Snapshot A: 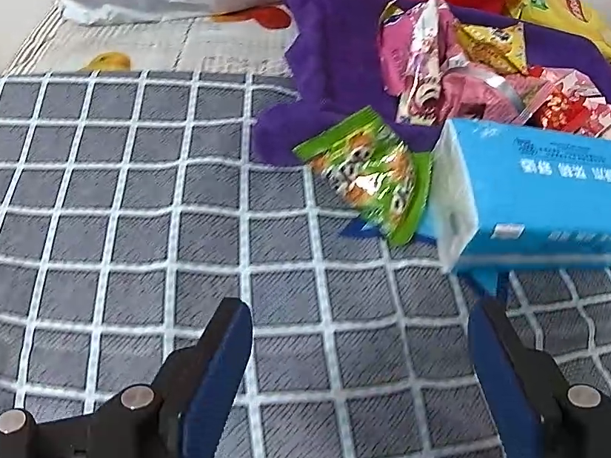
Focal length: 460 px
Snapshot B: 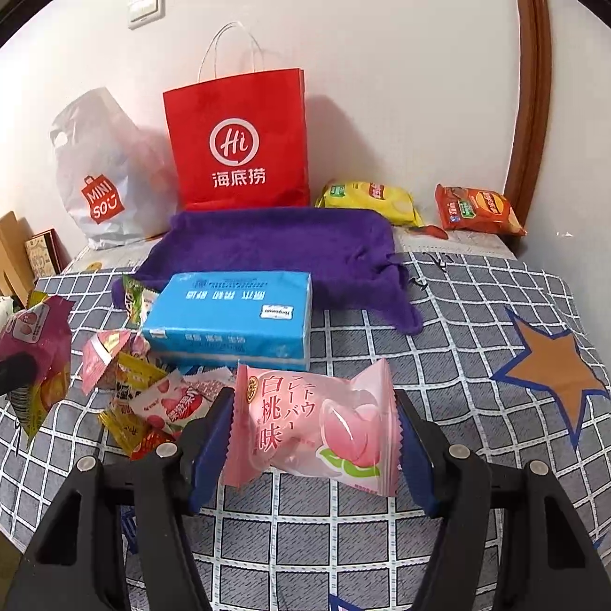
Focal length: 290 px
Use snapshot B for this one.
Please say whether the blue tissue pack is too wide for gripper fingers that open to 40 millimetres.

yes

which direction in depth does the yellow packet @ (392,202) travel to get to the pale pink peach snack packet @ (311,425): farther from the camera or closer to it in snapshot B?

closer

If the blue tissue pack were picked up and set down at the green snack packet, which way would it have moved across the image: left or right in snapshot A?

left

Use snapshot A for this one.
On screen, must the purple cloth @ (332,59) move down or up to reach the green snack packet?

down

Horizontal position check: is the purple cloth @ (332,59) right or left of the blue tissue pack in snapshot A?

left

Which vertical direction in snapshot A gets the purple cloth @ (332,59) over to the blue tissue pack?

down

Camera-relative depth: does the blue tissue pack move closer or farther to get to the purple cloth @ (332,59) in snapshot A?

farther

